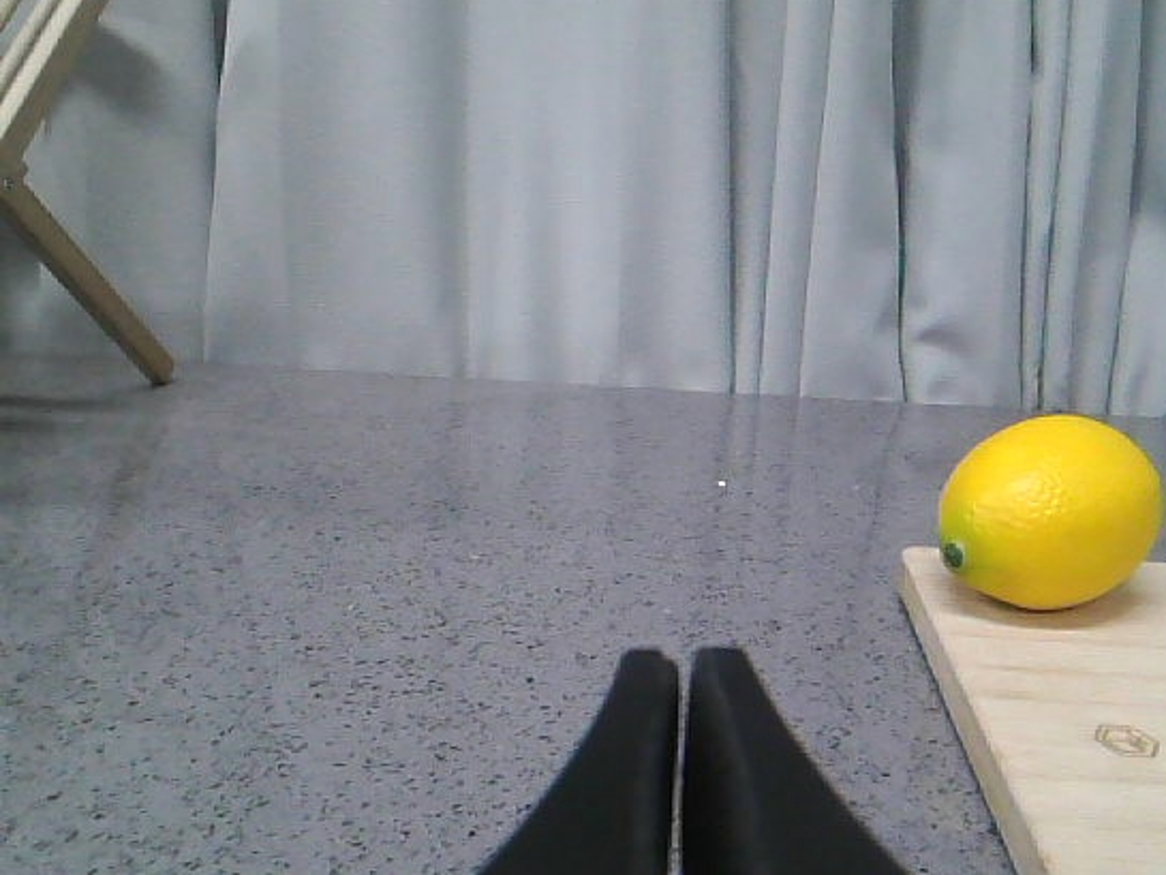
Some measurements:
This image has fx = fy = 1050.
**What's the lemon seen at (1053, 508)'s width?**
About 7.6 cm, judging by the image.

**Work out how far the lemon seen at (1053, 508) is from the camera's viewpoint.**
It's roughly 35.0 cm from the lens.

